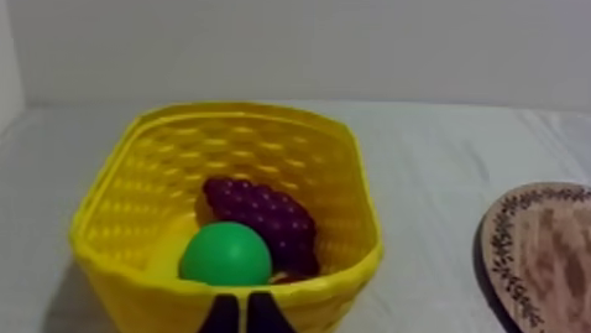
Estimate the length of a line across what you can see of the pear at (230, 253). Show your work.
Physical size ≈ 6.6 cm
Edge pixels: (183, 253), (270, 253)
Size in the image = 270 - 183 = 87 px
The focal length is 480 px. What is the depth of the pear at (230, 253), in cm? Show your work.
Distance from the camera = focal length * physical size / size in the image = 480 * 6.6 / 87 = 36.4 cm
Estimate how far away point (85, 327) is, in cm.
37.1
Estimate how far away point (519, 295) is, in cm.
35.8
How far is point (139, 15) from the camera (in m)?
0.682
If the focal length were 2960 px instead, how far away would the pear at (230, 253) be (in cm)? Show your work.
Distance from the camera = focal length * physical size / size in the image = 2960 * 6.6 / 87 = 224.6 cm
